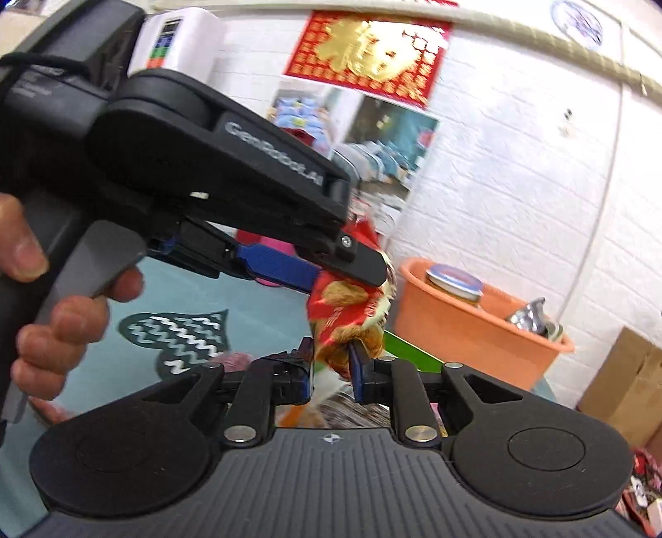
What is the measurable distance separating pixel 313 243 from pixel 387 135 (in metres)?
0.577

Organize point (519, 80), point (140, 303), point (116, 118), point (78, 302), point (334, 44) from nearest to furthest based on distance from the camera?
point (116, 118)
point (78, 302)
point (140, 303)
point (519, 80)
point (334, 44)

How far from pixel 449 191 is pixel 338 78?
363 millimetres

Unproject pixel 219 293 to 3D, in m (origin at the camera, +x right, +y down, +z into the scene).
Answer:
(-0.175, 0.039, 0.452)

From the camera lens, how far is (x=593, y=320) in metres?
0.537

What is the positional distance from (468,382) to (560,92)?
2.471 feet

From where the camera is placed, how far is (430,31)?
0.530 meters

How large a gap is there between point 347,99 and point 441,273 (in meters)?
0.430

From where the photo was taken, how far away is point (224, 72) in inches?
28.00

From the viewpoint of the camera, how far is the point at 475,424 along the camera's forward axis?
2.19 inches

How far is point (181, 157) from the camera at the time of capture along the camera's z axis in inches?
2.75

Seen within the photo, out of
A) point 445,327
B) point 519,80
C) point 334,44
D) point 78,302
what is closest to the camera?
point 78,302

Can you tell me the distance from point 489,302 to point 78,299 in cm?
67.1

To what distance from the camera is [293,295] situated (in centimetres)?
54.0

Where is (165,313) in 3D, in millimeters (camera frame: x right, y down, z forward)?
(-214, 57, 350)

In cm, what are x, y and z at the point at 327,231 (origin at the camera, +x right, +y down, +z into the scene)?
(-0.2, -1.3, 10.7)

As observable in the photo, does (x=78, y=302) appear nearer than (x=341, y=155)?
Yes

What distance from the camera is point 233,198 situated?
3.49 inches

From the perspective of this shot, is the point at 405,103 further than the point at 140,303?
Yes

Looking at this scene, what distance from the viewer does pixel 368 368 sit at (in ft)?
0.318

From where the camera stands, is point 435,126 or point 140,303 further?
point 435,126

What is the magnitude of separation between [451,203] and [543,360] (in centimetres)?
37.3

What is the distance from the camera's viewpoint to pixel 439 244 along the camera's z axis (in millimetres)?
637
